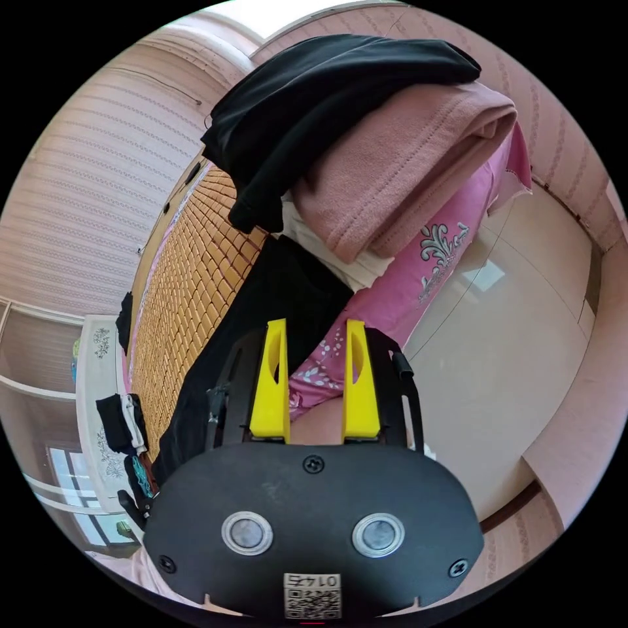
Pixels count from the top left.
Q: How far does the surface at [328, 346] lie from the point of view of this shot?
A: 20.0 centimetres
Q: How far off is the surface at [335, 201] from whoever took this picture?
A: 10.6 centimetres
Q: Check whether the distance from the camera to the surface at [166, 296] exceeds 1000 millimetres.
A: no
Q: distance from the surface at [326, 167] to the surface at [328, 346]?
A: 16.7 centimetres
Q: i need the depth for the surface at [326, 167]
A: 10.0 centimetres
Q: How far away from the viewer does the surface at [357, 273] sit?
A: 16.0 centimetres
